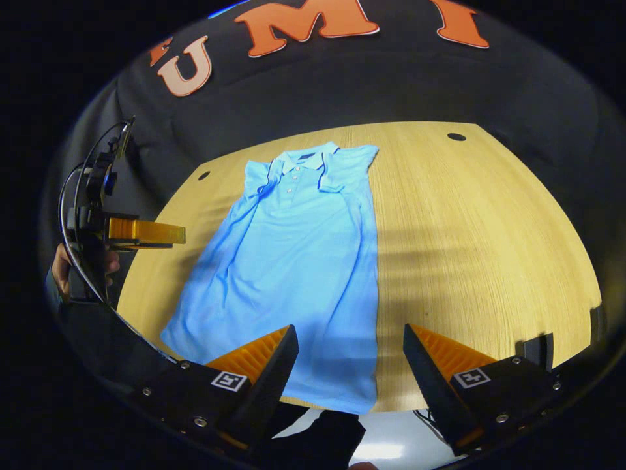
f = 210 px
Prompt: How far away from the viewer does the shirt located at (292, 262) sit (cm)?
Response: ~28.3 centimetres

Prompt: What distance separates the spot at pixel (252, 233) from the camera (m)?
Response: ~0.348 metres

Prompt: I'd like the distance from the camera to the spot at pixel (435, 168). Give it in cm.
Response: ~33.2 centimetres

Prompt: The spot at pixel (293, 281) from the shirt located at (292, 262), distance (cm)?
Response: ~3.4 centimetres

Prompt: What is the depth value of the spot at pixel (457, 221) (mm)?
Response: ~244 millimetres

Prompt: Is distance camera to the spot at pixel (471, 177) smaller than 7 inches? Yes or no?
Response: no

